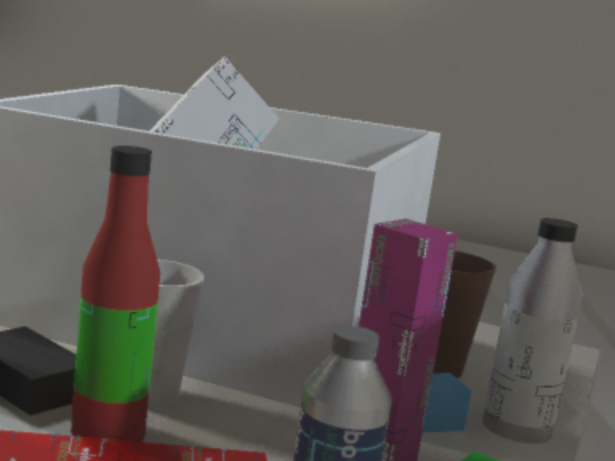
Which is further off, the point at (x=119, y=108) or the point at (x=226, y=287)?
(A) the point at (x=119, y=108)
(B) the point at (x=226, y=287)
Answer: A
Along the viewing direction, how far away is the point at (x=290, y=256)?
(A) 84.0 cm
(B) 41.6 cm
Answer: A
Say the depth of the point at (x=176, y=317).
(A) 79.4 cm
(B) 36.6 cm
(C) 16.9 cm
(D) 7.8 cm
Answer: A
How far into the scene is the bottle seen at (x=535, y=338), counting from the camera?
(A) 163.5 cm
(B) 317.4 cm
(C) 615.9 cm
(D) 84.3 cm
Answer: D
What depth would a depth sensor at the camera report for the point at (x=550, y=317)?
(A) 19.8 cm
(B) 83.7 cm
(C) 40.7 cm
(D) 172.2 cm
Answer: B
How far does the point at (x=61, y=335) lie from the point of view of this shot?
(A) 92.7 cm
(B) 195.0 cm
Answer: A
